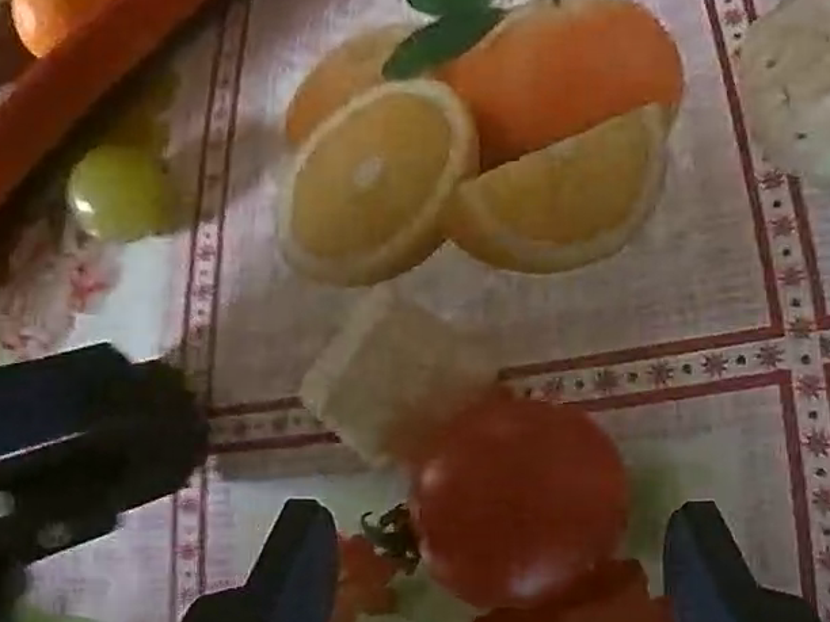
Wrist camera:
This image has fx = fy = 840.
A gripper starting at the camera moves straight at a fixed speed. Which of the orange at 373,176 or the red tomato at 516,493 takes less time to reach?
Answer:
the red tomato
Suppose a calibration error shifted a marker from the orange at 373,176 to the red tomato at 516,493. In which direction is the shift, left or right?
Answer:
right
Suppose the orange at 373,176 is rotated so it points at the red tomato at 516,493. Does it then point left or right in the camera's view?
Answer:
right
